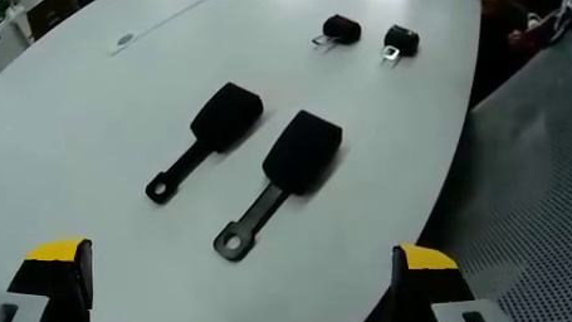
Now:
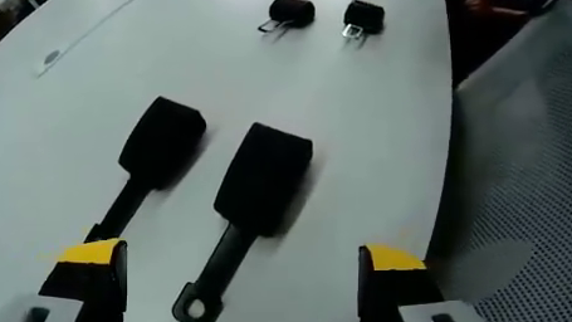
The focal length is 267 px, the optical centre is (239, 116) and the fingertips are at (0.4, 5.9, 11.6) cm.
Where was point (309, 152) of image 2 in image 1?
[340, 137]
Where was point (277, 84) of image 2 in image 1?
[322, 86]
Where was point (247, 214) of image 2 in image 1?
[284, 177]
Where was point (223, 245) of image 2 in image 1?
[263, 198]
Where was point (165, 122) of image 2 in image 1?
[231, 102]
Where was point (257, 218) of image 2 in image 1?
[292, 180]
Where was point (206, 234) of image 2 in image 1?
[251, 189]
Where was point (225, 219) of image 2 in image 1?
[268, 178]
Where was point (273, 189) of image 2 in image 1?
[308, 158]
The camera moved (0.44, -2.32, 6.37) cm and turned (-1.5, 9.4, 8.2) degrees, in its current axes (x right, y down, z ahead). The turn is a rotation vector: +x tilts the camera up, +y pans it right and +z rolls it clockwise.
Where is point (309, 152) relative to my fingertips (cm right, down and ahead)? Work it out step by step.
Same point in image 1: (340, 137)
Lens distortion: small
Corrected for the turn = (340, 137) rotated by (1.5, -9.4, -8.2) degrees = (294, 118)
Disparity in y = 118 - 152 = -34 px
Pixels from centre = 118 - 116 = 2 px
Depth = (focal length * move down - pixels from centre * move ahead) / disparity = (267 * (-2.32) - 2 * 6.37) / (-34) = (-619.44 - 12.74) / (-34) = -632.18 / (-34) = 18.6 cm
Right of the camera ≈ 5.1 cm
Down from the camera ≈ 2.6 cm
Offset = (right, down, depth) - fingertips = (5.1, 2.6, 18.6) - (0.4, 5.9, 11.6) = (4.7, -3.3, 7.0) cm
Would the fingertips close on that exact spot? no
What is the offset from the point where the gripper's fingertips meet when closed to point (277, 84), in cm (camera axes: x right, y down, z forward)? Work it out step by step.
Same point in image 1: (322, 86)
Lens distortion: too large to triangulate
Depth ≈ 25.9 cm
Right of the camera = (x - centre x) * depth / focal length = (277 - 239) * 25.9 / 267 = 3.7 cm
Down from the camera = (y - centre y) * depth / focal length = (84 - 116) * 25.9 / 267 = -3.1 cm
Offset = (right, down, depth) - fingertips = (3.7, -3.1, 25.9) - (0.4, 5.9, 11.6) = (3.3, -9.0, 14.3) cm
Would the fingertips close on that exact spot? no
